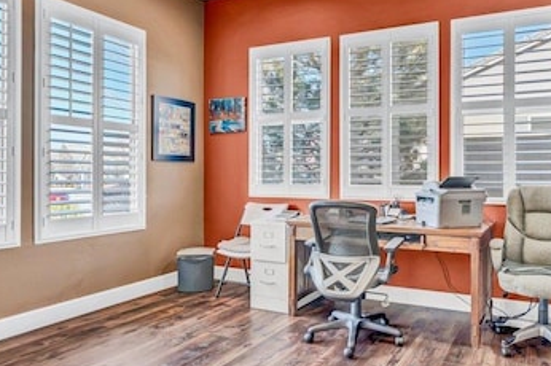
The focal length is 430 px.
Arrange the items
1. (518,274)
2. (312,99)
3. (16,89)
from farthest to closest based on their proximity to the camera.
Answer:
(312,99)
(16,89)
(518,274)

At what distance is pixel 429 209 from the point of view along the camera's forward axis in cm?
301

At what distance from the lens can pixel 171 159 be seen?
464 cm

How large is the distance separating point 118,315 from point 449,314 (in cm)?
267

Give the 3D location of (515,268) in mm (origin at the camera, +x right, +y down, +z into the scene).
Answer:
(1631, 582, 2688)

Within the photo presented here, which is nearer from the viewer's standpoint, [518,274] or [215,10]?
[518,274]

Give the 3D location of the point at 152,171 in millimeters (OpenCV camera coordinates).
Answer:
(-1118, -126, 4455)

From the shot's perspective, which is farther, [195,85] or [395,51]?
[195,85]

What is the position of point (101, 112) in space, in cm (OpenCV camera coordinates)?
(-141, -61, 401)

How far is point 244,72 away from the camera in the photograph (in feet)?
15.4

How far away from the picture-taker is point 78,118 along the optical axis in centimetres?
384

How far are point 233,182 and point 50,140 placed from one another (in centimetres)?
173

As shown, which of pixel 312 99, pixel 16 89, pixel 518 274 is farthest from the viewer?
pixel 312 99

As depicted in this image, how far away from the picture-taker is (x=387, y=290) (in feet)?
12.4

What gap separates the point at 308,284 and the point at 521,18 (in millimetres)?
2899

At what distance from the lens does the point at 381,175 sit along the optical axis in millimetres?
3821

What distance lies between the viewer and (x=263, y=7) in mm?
4516

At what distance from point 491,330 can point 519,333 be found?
0.40 m

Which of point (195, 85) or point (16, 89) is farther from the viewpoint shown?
point (195, 85)

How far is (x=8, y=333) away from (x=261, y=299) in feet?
5.70

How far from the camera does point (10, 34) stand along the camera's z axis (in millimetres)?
3433

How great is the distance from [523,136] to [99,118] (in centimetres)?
351

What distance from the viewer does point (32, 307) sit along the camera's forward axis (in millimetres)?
3599
